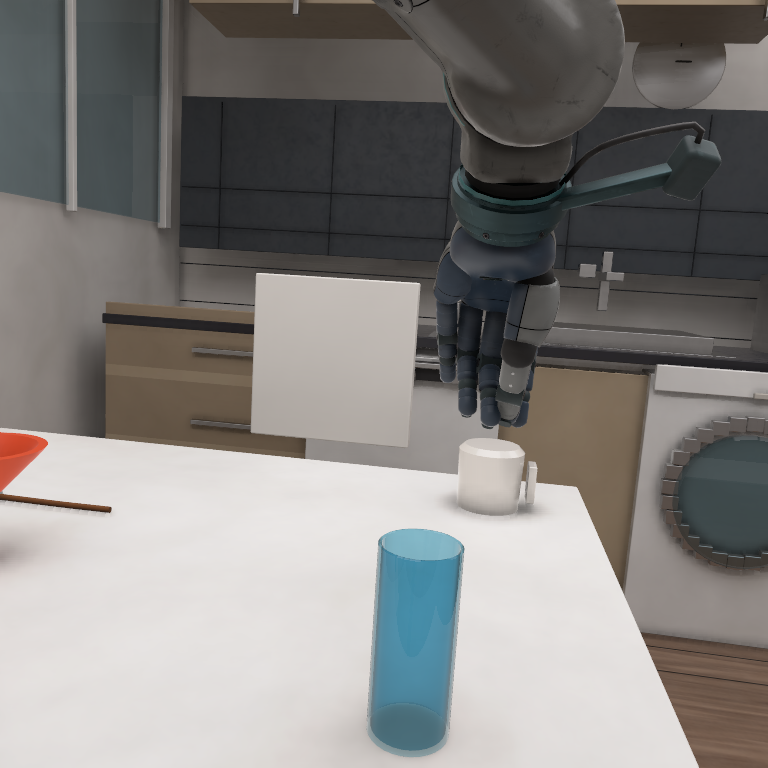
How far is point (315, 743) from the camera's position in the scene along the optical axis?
1.548 feet

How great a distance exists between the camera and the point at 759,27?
229.0cm

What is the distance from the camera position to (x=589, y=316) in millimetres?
3003

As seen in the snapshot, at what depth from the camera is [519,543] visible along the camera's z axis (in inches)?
34.16

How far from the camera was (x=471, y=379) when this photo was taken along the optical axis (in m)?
0.48

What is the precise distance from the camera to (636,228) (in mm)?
2639

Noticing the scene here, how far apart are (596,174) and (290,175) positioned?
1.22m

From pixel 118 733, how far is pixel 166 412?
1994 millimetres

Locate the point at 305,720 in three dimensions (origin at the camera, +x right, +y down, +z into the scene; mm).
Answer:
(-57, 245, 495)

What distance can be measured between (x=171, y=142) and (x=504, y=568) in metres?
2.75

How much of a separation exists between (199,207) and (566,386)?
172.0 cm

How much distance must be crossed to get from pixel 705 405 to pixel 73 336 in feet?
7.09

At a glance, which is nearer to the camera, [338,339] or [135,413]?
[338,339]

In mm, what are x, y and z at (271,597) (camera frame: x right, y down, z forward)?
(-112, 213, 681)

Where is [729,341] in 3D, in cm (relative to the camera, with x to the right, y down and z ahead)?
(148.6, -18.3, 292.8)

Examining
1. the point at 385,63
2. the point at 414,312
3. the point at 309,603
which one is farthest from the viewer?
the point at 385,63

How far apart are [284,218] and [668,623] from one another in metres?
2.08

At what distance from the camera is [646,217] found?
2628 mm

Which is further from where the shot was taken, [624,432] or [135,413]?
[135,413]

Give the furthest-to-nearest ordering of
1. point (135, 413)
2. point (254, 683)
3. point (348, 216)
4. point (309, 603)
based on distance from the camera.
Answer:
point (348, 216), point (135, 413), point (309, 603), point (254, 683)

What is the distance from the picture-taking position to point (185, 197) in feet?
9.51

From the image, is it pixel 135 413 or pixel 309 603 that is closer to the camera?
pixel 309 603

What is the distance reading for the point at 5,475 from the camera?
2.260 ft
